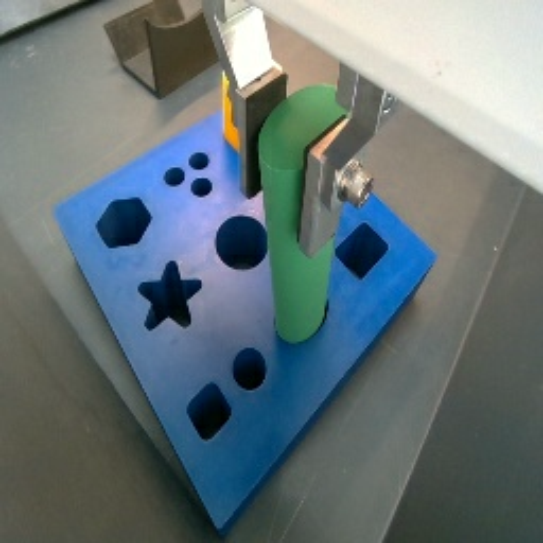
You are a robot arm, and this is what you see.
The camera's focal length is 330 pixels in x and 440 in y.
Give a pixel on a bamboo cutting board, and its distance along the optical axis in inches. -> not in frame
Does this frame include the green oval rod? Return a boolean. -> true
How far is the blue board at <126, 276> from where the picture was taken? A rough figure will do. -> about 10 inches
